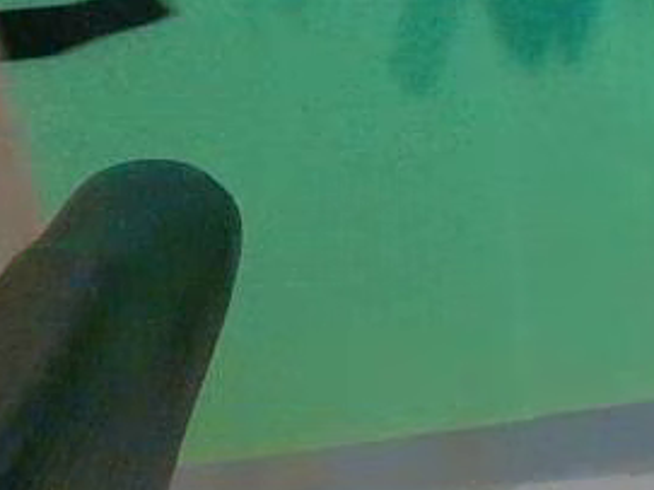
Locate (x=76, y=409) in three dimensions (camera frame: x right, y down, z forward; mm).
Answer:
(-16, 11, 70)

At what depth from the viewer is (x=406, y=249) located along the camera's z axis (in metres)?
0.325

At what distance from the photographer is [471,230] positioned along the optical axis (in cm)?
32.2

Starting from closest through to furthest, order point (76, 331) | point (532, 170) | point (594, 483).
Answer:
point (76, 331) → point (532, 170) → point (594, 483)

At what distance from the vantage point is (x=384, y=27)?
11.53 inches

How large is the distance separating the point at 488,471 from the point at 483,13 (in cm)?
18.0

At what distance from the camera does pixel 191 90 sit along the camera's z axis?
0.990 feet

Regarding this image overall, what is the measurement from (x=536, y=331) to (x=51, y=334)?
0.935ft

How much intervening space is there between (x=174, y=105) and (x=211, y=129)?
1.3 cm

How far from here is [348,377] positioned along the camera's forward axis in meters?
0.347

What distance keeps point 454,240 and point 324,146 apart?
0.178 ft

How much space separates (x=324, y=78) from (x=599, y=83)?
8.7 cm

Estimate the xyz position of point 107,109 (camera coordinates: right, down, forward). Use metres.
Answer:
(-0.065, -0.041, 0.305)

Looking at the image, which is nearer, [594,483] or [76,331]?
[76,331]

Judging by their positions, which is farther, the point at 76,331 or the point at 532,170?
the point at 532,170

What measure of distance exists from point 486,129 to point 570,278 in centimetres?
6.3

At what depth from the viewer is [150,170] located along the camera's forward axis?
0.096 meters

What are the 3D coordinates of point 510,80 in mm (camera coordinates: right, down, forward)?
(58, -51, 300)

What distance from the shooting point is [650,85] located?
0.300 m

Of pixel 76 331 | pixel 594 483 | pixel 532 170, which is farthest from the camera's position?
pixel 594 483

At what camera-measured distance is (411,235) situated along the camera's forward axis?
12.73 inches

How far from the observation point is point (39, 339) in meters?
0.071
